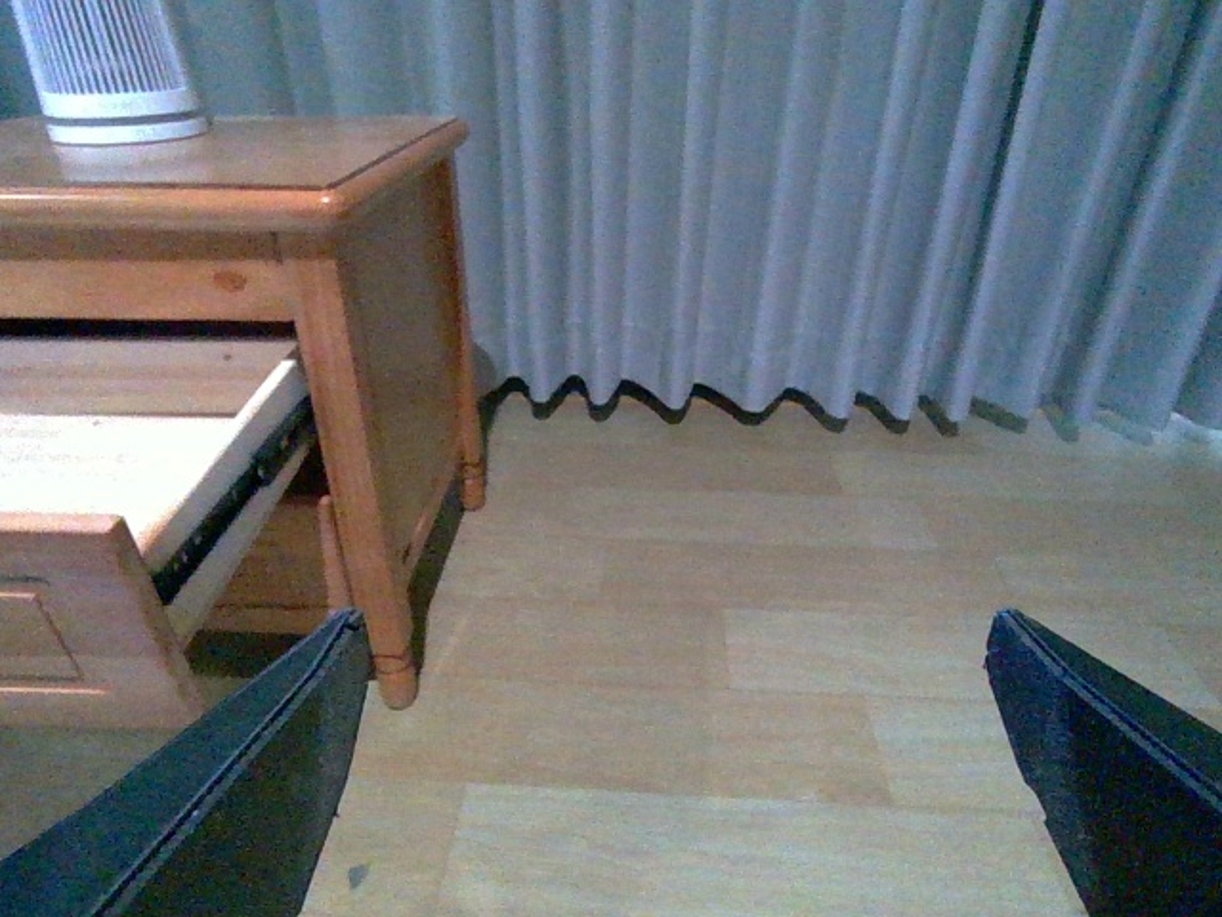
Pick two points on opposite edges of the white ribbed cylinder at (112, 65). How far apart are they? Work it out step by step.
True size ≈ 12.0 cm
Endpoints: (37, 86), (178, 47)
Apparent size = sqrt((178 - 37)^2 + (86 - 47)^2) = 146 px
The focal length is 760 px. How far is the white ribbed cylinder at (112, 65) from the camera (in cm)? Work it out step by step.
Depth = focal length * true size / apparent size = 760 * 12.0 / 146 = 62.5 cm
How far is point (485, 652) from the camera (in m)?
0.83
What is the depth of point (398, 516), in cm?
65.7
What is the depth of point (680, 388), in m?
1.23
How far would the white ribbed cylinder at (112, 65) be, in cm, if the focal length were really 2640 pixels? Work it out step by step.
Depth = focal length * true size / apparent size = 2640 * 12.0 / 146 = 217.0 cm
